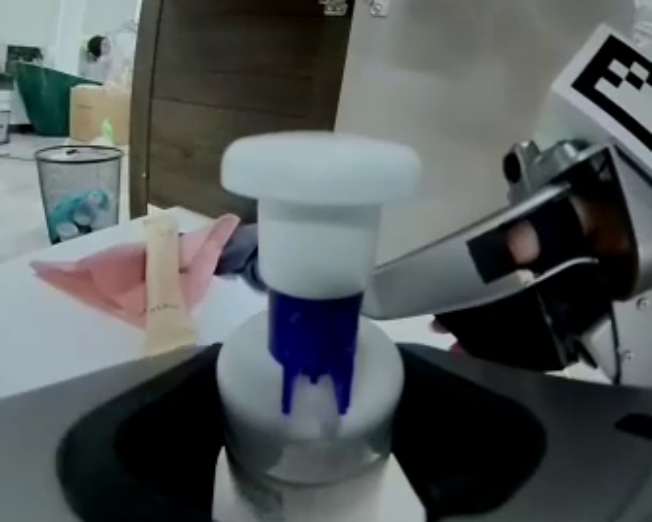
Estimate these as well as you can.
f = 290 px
Question: The spray bottle near (313, 332) closer than 12 cm to the lens? Yes or no?
Answer: Yes

Question: Could you estimate how much farther the point at (80, 14) is from the camera than the point at (515, 123) (cm)? Just the number.
Answer: 154.4

Question: nearer the camera? the point at (111, 4) or the point at (274, 441)
Answer: point at (274, 441)

Question: How much extra depth does the point at (53, 97) have over the point at (369, 336) (cm)? Just the number.
Answer: 156.7

Question: What's the depth to the point at (175, 37) (cm)? Just the number.
Answer: 37.8

Question: how far is the spray bottle near (313, 332) from the point at (111, 4) in real life
In cm, please. Just the number.
Answer: 444.9

